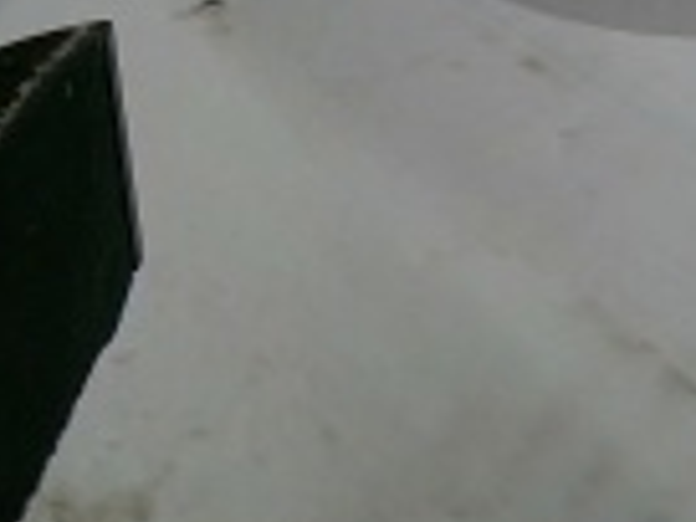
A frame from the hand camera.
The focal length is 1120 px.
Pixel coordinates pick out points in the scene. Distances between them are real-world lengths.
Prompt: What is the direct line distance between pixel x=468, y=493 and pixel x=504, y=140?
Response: 7.0 centimetres.

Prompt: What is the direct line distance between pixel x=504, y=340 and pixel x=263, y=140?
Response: 6.6 centimetres.

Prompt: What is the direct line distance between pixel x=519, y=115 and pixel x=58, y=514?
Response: 10.8 centimetres.

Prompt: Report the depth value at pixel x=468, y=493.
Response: 17.6 centimetres.

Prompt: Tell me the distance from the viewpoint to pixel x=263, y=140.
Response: 22.3 centimetres.

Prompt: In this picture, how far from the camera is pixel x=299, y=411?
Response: 18.9 centimetres.

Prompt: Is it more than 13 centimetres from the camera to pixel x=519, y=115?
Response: Yes.

